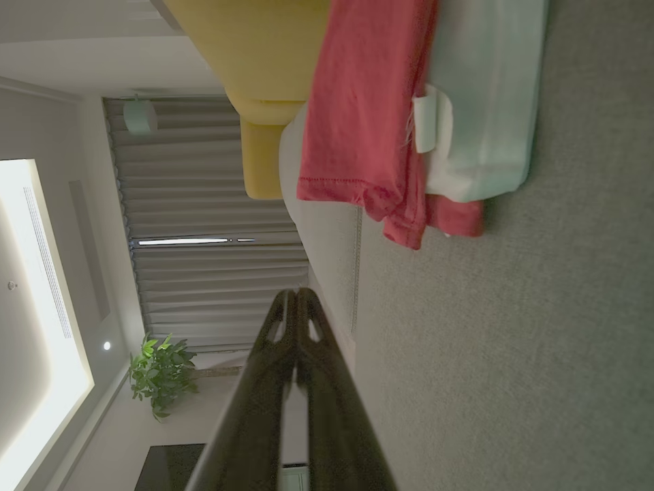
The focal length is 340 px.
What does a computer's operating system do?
It manages the computer's hardware and lets other programs run on it.
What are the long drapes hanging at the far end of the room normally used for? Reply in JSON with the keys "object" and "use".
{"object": "curtains", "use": "covering a window to block light and give privacy"}
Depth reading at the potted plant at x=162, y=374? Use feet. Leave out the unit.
10.1
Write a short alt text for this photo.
A sideways view past a dark gripper of folded red and pale green cloth on a grey sofa-like surface, with a yellow cushion, a leafy plant and a lit ceiling beyond.
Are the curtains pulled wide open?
No, they are drawn almost fully closed, with just a narrow gap of light.
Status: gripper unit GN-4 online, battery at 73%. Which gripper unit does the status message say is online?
Unit GN-4
